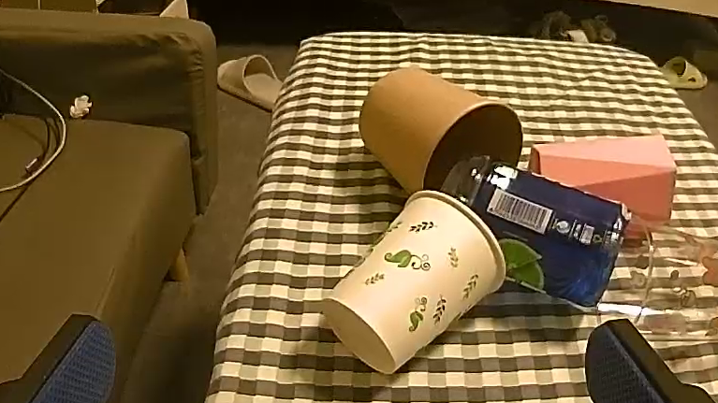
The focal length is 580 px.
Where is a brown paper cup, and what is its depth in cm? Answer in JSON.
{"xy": [424, 123], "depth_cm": 35.2}
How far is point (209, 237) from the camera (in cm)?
107.3
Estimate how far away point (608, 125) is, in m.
0.478
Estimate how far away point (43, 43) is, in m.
0.810
